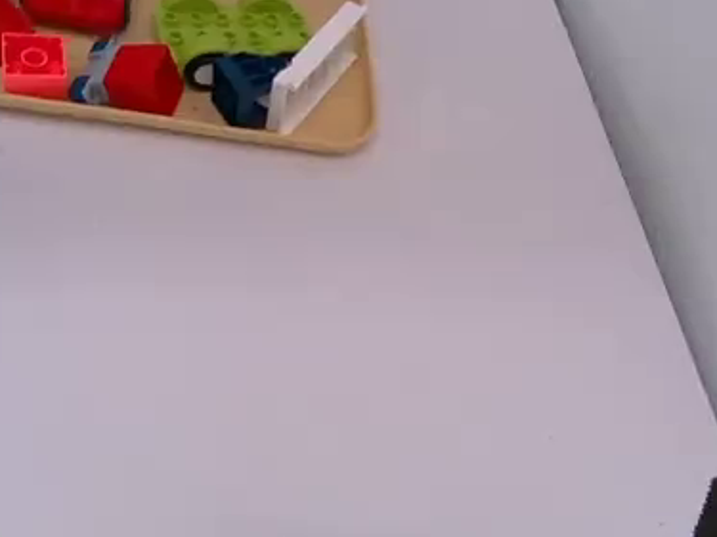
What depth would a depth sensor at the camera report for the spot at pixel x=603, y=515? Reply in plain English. Depth: 0.378 m.
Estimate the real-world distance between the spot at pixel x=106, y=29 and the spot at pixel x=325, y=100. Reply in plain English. 0.138 m or so.
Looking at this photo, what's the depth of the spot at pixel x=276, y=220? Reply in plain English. Looks like 0.413 m.
